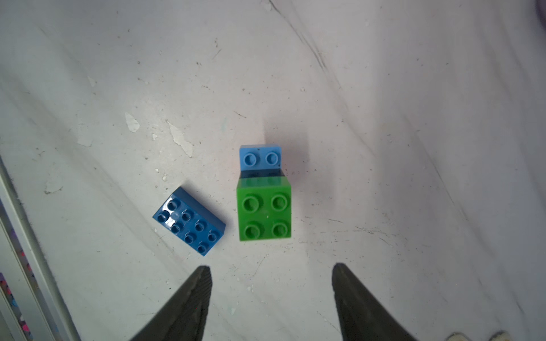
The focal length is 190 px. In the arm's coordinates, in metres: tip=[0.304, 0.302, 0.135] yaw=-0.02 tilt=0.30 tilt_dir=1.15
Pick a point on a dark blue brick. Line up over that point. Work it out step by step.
Dark blue brick: pixel (181, 214)
Going straight down, the gripper lands at: (258, 195)
Offset right in the picture ≈ -0.075 m
Offset up in the picture ≈ -0.009 m
Picture right, in the arm's axes = (cos(yaw), sin(yaw)) = (cos(-0.02), sin(-0.02)) = (1.000, -0.020)
Picture up, in the arm's axes = (-sin(yaw), cos(yaw)) = (0.020, 1.000)
Move = offset right * picture right + offset up * picture up = -0.075 * (1.000, -0.020) + (-0.009) * (0.020, 1.000) = (-0.075, -0.007) m
Target = tip + move = (0.304, 0.302) + (-0.075, -0.007) = (0.229, 0.295) m
Length of the move = sqrt((-0.075)^2 + (-0.007)^2) = 0.075 m
Lined up before moving (within 0.02 m)? 0.075 >= 0.02, so no
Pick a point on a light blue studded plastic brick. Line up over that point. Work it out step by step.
Light blue studded plastic brick: pixel (258, 157)
Going straight down, the gripper lands at: (258, 195)
Offset right in the picture ≈ -0.002 m
Offset up in the picture ≈ 0.048 m
Picture right, in the arm's axes = (cos(yaw), sin(yaw)) = (cos(-0.02), sin(-0.02)) = (1.000, -0.020)
Picture up, in the arm's axes = (-sin(yaw), cos(yaw)) = (0.020, 1.000)
Move = offset right * picture right + offset up * picture up = -0.002 * (1.000, -0.020) + 0.048 * (0.020, 1.000) = (-0.001, 0.048) m
Target = tip + move = (0.304, 0.302) + (-0.001, 0.048) = (0.303, 0.350) m
Length of the move = sqrt((-0.001)^2 + 0.048^2) = 0.048 m
Lined up before moving (within 0.02 m)? 0.048 >= 0.02, so no
